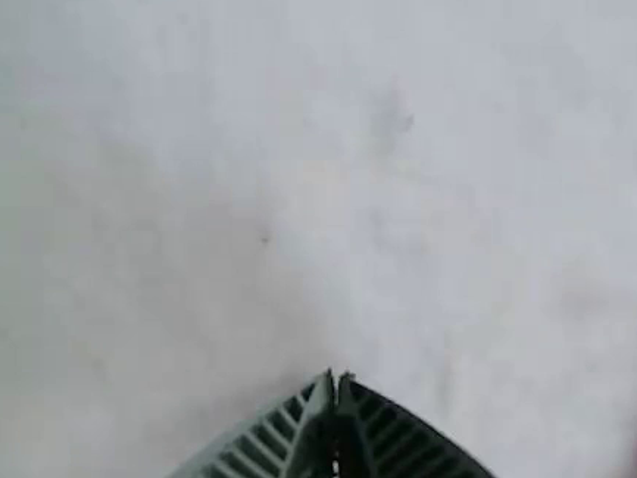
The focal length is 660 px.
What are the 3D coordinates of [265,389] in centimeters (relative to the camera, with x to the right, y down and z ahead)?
(-1.0, 2.9, 12.6)

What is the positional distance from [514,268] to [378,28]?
4.7 centimetres

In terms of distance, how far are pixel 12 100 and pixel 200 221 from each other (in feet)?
0.123

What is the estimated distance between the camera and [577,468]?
0.400 ft

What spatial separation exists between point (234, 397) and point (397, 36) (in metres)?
0.072

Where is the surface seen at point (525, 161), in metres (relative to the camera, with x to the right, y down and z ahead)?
(0.035, -0.013, 0.112)

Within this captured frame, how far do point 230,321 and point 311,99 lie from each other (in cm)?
4.3

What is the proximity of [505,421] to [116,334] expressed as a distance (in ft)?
0.246

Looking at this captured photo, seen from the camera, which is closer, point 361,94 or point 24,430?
point 361,94

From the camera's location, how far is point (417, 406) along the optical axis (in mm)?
123

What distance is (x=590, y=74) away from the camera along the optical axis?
0.108 m

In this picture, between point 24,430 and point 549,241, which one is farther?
point 24,430

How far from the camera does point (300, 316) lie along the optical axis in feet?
0.401

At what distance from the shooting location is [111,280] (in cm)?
12.6

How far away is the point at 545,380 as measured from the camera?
119 millimetres

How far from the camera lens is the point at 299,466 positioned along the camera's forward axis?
10.0 cm

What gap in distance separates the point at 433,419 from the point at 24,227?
0.272ft

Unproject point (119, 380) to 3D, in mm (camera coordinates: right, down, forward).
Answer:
(-38, 27, 130)

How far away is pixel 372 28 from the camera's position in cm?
11.2

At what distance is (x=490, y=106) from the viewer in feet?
0.365
